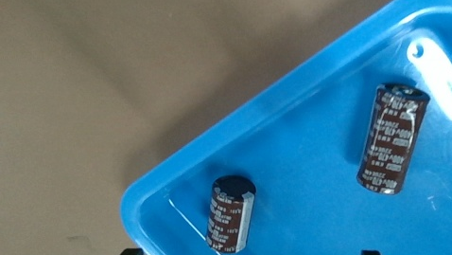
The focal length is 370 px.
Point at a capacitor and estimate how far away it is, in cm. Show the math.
Location: (230, 213)
Edges: (226, 252), (235, 175)
Apparent size = sqrt((235 - 226)**2 + (252 - 175)**2) = 78 px
Actual size ~ 5.2 cm
Depth = focal length * actual size / apparent size = 370 * 5.2 / 78 = 24.7 cm
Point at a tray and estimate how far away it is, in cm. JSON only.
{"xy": [300, 155], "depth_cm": 24.7}
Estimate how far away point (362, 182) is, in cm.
22.2
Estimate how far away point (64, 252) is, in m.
0.314
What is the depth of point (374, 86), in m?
0.222
